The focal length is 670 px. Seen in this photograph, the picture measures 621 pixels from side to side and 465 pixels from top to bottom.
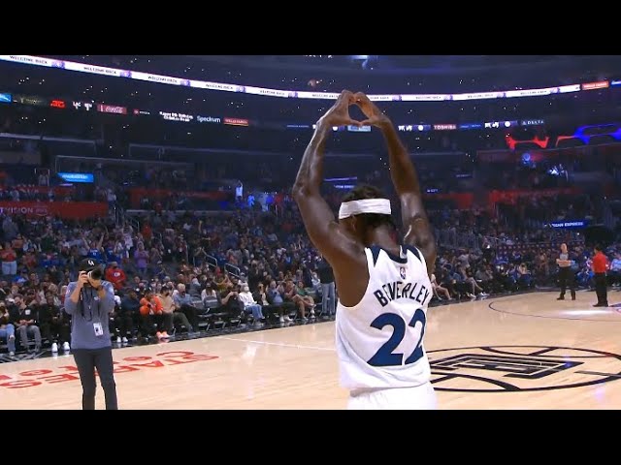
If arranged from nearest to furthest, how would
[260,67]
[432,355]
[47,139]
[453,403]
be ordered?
[453,403], [432,355], [47,139], [260,67]

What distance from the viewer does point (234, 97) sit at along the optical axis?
27.8 meters

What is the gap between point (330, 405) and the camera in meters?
6.35

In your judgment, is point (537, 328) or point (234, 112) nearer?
point (537, 328)

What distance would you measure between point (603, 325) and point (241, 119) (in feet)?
64.8

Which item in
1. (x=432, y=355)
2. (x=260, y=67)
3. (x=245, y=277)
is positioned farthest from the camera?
(x=260, y=67)

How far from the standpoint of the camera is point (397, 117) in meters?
32.7

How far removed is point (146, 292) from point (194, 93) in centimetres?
1607

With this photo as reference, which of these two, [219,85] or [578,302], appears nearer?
[578,302]

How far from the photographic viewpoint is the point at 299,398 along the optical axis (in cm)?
675

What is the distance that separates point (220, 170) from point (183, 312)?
1586 centimetres

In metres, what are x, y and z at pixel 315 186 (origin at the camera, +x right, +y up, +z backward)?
(0.02, 0.15, -2.17)

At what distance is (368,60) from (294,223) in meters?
10.4

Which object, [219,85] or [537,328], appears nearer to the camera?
[537,328]

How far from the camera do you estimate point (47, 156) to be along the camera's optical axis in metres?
22.2

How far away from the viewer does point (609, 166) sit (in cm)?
2962

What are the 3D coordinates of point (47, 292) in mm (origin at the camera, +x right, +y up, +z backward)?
(-4507, -1021, -11445)

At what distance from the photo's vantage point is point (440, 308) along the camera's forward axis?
15.7 meters

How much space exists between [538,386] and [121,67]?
1990 centimetres

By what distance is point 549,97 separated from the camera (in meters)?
32.1

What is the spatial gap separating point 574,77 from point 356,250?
3195 centimetres

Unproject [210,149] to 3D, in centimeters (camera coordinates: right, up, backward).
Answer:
(-414, 342, -2758)

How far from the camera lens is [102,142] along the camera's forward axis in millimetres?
24453
